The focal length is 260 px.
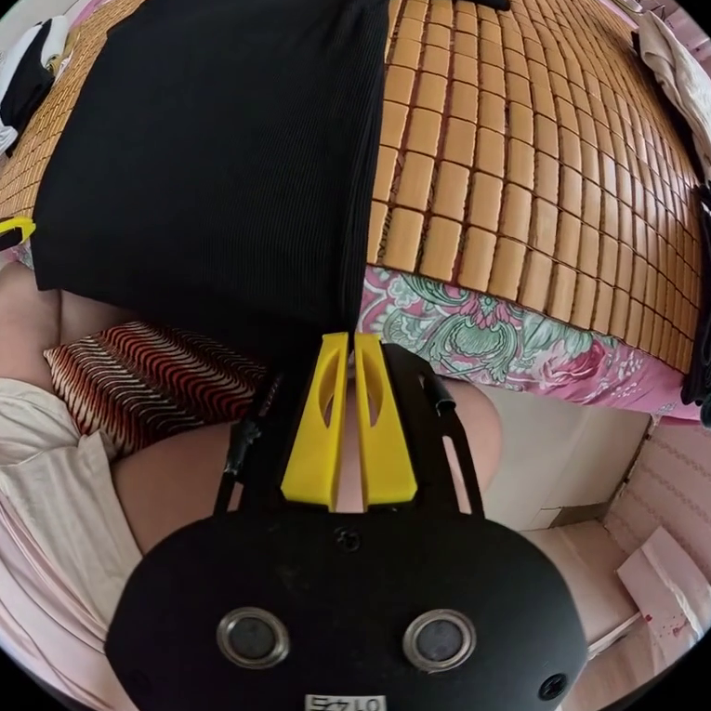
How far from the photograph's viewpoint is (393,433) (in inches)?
2.93

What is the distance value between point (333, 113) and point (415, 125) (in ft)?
0.19

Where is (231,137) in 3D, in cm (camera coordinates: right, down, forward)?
(-9.1, -15.8, 13.6)

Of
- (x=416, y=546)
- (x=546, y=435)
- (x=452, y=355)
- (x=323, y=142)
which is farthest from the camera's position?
(x=546, y=435)

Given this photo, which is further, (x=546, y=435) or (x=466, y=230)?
(x=546, y=435)

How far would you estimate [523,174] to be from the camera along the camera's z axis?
0.444 ft

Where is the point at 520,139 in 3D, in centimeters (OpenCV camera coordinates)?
(12.6, -15.8, 13.0)

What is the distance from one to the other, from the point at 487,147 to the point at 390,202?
0.09 meters

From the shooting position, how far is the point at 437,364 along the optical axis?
19.6cm

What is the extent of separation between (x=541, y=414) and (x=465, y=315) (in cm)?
97.7

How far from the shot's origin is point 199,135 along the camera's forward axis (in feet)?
0.45

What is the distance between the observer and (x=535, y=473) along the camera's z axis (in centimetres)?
90.3

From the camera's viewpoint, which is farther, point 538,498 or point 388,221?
point 538,498

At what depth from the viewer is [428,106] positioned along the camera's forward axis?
0.13 m

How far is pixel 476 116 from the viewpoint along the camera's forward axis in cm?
12.8

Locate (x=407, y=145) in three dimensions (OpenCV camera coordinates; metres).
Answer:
(0.036, -0.139, 0.137)

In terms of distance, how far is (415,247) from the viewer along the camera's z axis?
0.504ft

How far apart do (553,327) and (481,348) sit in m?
0.06

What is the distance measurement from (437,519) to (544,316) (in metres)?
0.17

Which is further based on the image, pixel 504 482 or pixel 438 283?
pixel 504 482

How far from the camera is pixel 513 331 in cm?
16.9

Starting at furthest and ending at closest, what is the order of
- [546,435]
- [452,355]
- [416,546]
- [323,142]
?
[546,435] → [452,355] → [323,142] → [416,546]

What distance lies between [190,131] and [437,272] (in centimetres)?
22.7
